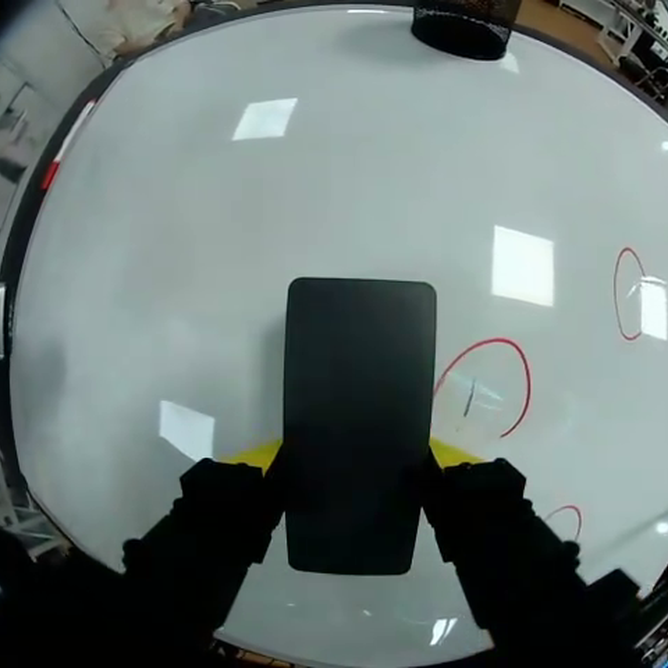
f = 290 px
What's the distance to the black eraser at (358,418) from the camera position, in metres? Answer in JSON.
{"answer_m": 0.089}
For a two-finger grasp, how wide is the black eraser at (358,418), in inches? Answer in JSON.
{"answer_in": 1.9}
